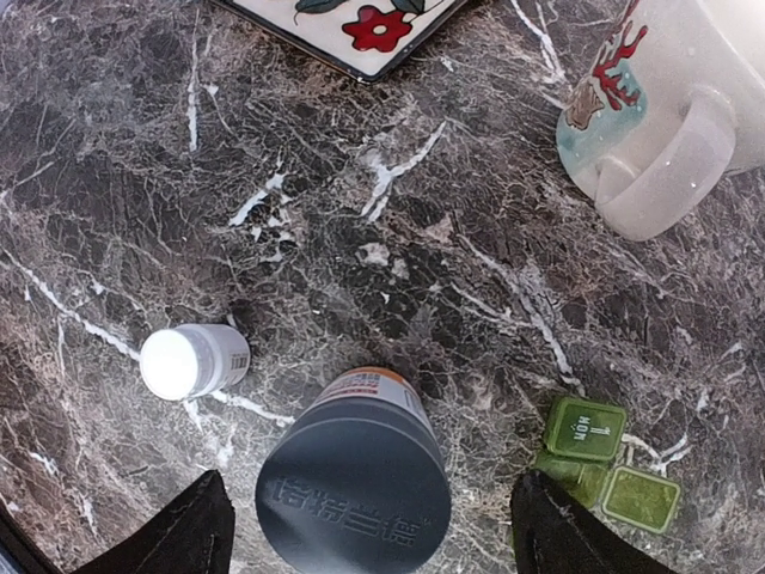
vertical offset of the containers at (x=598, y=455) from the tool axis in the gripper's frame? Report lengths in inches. down by 2.4 in
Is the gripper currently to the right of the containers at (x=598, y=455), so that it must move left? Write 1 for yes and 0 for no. 0
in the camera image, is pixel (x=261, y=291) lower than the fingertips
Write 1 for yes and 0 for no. 0
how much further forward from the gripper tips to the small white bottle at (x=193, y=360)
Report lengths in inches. approx. 2.3 in
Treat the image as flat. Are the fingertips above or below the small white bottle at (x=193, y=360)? below
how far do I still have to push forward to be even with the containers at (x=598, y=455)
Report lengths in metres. approx. 0.056 m
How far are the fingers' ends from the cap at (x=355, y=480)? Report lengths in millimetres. approx. 6 mm
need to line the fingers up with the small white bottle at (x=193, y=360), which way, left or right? left
